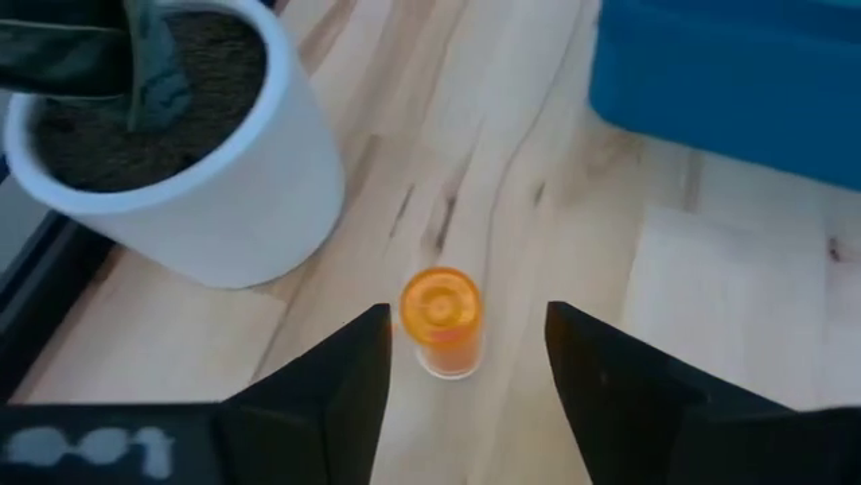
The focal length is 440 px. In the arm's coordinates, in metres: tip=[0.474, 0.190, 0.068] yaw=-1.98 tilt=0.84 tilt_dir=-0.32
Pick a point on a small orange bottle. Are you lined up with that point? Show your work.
Small orange bottle: pixel (440, 319)
Spot straight below the gripper: (477, 375)
Error right in the picture ≈ -0.008 m
Error up in the picture ≈ 0.004 m
Picture right, in the arm's axes = (cos(yaw), sin(yaw)) = (cos(-1.98), sin(-1.98)) = (-0.398, -0.917)
Picture up, in the arm's axes = (-sin(yaw), cos(yaw)) = (0.917, -0.398)
Move = error right × picture right + error up × picture up = -0.008 × (-0.398, -0.917) + 0.004 × (0.917, -0.398) = (0.007, 0.006) m
Goal = tip + move = (0.474, 0.190) + (0.007, 0.006) = (0.481, 0.196) m
Length of the move = √(0.007² + 0.006²) = 0.009 m
Lined up (within 0.02 m)? 0.009 < 0.02, so yes
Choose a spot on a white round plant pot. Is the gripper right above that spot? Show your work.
White round plant pot: pixel (202, 148)
Spot straight below the gripper: (477, 375)
Error right in the picture ≈ -0.081 m
Error up in the picture ≈ 0.056 m
Picture right, in the arm's axes = (cos(yaw), sin(yaw)) = (cos(-1.98), sin(-1.98)) = (-0.398, -0.917)
Picture up, in the arm's axes = (-sin(yaw), cos(yaw)) = (0.917, -0.398)
Move = error right × picture right + error up × picture up = -0.081 × (-0.398, -0.917) + 0.056 × (0.917, -0.398) = (0.084, 0.052) m
Goal = tip + move = (0.474, 0.190) + (0.084, 0.052) = (0.558, 0.242) m
Length of the move = √(0.084² + 0.052²) = 0.099 m
Lined up (within 0.02 m)? 0.099 ≥ 0.02, so no
